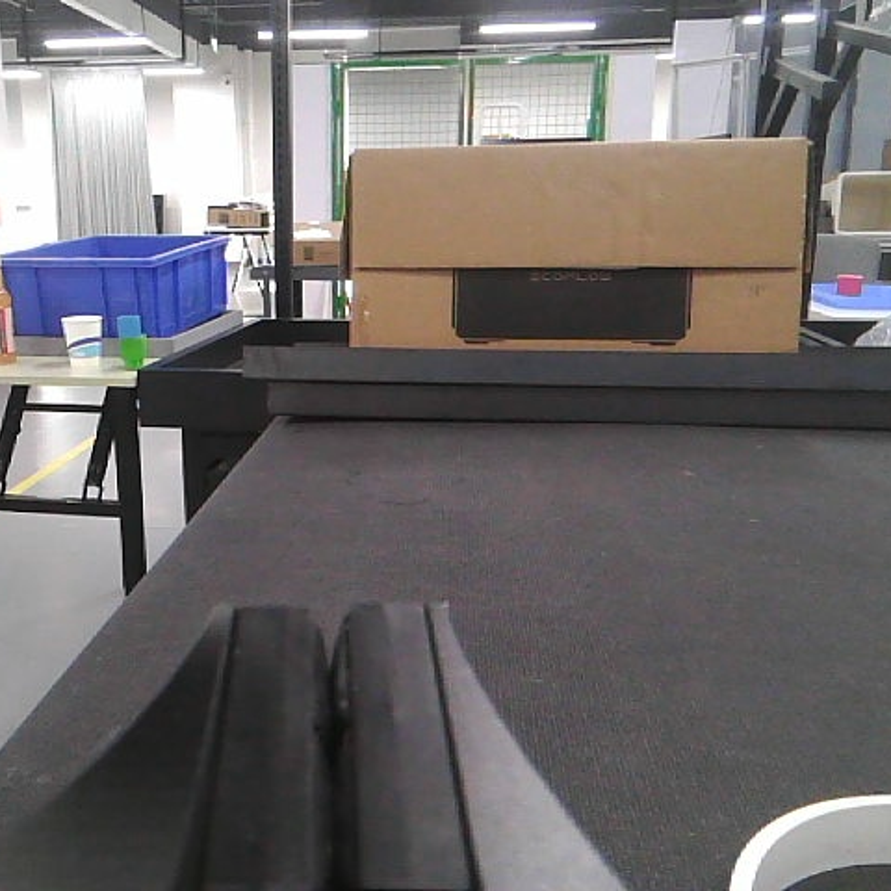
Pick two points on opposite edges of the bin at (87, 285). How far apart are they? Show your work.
True size ≈ 46.8 cm
Edges: (8, 285), (227, 285)
Apparent size = 227 - 8 = 219 px
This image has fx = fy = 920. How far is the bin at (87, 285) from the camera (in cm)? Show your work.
Depth = focal length * true size / apparent size = 920 * 46.8 / 219 = 196.6 cm
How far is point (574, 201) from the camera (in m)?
1.029
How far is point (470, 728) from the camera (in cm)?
8.5
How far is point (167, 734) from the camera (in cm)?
8.4
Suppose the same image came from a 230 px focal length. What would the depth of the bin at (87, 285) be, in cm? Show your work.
Depth = focal length * true size / apparent size = 230 * 46.8 / 219 = 49.2 cm
